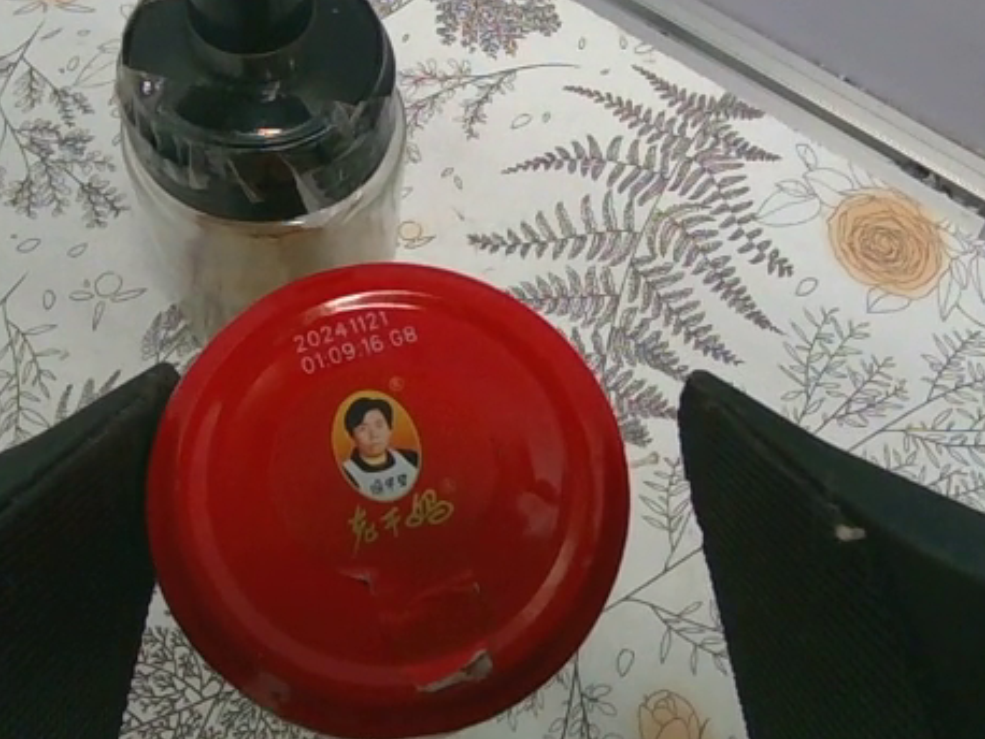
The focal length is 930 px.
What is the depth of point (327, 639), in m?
0.114
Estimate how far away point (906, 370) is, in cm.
28.8
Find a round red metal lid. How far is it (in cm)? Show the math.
Position in the image: (390, 469)
Edges: (149, 502), (626, 502)
Apparent span = 626 - 149 = 477 px
Real span ≈ 6.4 cm
Distance = focal length × real span / apparent span = 930 × 6.4 / 477 = 12.5 cm
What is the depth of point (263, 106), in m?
0.180
